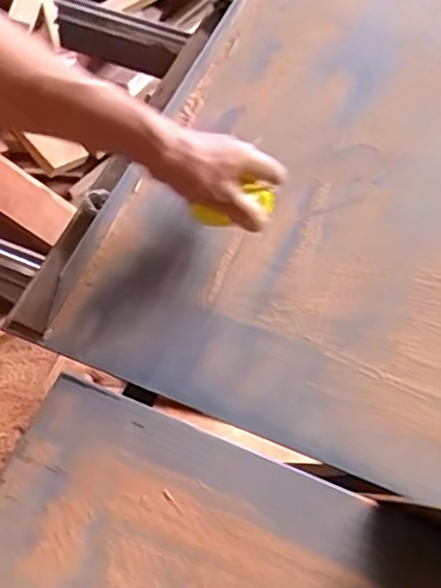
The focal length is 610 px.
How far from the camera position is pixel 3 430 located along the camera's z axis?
122.8 centimetres

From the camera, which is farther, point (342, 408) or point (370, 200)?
point (370, 200)

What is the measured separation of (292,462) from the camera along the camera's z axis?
54.2 cm

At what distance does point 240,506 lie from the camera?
517 millimetres

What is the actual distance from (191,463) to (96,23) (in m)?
0.706

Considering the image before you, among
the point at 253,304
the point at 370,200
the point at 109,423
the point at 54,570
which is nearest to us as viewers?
the point at 54,570

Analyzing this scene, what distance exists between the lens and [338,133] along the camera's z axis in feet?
2.470

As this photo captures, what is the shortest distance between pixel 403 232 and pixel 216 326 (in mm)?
230

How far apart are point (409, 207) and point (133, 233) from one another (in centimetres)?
29.8

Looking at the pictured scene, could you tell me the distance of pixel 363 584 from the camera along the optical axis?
1.608ft

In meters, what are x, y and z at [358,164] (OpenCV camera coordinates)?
(0.156, -0.147, 0.727)

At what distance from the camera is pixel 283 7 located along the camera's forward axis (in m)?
0.895

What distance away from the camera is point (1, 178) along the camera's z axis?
1231 millimetres

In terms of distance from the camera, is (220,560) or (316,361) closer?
(220,560)

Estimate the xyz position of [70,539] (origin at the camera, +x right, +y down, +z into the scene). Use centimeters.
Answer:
(-12.5, 20.6, 49.0)

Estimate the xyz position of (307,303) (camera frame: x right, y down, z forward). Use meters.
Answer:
(0.087, 0.011, 0.625)

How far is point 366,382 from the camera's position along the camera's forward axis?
584 millimetres

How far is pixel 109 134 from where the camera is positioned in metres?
0.502

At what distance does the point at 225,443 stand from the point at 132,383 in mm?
103

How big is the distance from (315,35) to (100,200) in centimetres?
41.6

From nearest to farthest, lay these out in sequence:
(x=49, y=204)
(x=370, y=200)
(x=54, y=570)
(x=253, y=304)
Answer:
(x=54, y=570)
(x=253, y=304)
(x=370, y=200)
(x=49, y=204)

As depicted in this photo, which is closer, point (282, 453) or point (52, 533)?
point (52, 533)

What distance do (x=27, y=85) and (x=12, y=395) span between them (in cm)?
97.9
